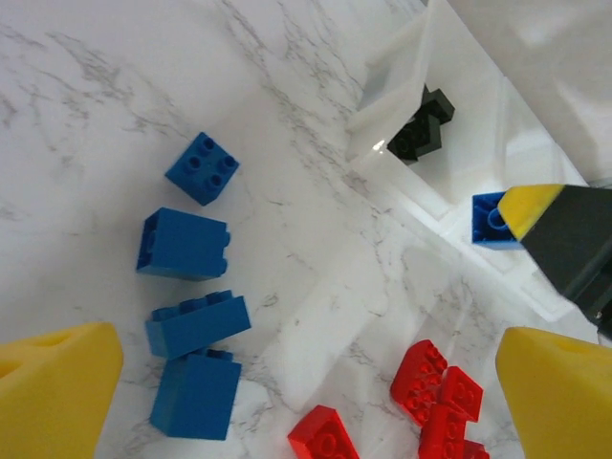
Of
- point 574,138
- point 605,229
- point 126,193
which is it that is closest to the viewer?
point 605,229

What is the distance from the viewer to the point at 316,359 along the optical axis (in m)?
0.27

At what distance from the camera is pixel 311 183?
30.1cm

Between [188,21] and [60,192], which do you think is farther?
[188,21]

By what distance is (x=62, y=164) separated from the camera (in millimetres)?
197

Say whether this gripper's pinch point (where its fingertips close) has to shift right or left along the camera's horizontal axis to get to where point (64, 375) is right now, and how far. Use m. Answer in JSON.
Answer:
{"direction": "left", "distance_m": 0.048}

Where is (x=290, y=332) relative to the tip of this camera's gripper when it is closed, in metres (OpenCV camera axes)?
(-0.011, 0.043, 0.167)

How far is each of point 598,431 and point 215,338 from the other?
16.6 cm

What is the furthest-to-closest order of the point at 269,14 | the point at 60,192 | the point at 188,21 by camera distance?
the point at 269,14, the point at 188,21, the point at 60,192

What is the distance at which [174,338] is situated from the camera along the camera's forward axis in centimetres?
18.5

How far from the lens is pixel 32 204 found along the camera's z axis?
0.19m

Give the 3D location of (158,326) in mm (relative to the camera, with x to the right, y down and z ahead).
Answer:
(-73, 49, 186)

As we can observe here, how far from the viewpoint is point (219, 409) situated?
7.54 inches

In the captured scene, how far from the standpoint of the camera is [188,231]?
20.0 cm

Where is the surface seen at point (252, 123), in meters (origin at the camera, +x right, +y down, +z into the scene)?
(-0.038, -0.077, 0.278)

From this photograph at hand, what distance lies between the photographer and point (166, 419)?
181 mm

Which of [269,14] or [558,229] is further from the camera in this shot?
[269,14]

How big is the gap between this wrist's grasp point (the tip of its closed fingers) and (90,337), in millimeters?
50

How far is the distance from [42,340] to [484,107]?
0.40 meters

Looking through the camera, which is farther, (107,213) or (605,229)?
(107,213)

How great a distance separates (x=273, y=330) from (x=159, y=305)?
0.08m

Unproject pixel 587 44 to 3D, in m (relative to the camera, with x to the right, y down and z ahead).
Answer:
(0.383, -0.248, 0.503)

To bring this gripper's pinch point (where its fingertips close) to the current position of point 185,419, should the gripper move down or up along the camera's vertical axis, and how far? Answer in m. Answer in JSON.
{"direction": "down", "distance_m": 0.063}

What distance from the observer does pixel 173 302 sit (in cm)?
21.8

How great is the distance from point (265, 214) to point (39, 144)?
0.452 ft

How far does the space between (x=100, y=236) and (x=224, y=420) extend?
0.12m

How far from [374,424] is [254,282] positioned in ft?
0.50
